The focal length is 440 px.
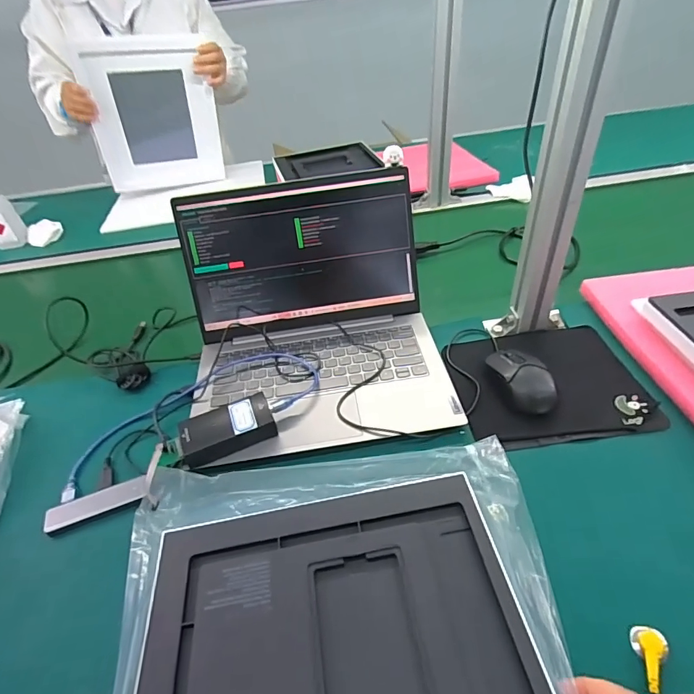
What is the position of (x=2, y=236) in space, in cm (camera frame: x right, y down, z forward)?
(-70.9, -22.8, 91.4)

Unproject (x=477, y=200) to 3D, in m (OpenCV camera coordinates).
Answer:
(0.281, -0.316, 0.956)

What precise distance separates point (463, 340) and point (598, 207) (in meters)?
0.485

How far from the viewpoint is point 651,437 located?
0.475 m

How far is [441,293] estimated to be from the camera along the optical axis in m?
1.137

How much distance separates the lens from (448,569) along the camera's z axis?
1.241 feet

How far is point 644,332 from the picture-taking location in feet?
1.857

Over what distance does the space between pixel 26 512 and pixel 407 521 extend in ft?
1.339

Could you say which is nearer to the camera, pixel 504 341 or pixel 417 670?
pixel 417 670

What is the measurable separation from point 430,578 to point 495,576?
0.054 meters

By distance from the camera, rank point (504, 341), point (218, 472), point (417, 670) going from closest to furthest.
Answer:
point (417, 670)
point (218, 472)
point (504, 341)

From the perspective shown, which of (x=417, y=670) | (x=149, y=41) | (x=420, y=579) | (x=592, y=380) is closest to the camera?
(x=417, y=670)

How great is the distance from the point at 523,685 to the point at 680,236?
82.7cm

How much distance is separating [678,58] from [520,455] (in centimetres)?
232.7

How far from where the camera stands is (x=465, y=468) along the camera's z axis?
1.512ft

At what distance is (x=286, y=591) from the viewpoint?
37.4 centimetres

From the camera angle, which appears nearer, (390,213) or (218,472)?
(218,472)

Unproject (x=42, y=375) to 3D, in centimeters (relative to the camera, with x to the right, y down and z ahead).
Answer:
(-42.8, 4.0, 62.3)

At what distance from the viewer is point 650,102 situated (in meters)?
2.117

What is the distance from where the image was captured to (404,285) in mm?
647

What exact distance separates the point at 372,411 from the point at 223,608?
0.805 ft

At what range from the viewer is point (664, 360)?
532mm

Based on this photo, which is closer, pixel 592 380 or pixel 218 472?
pixel 218 472
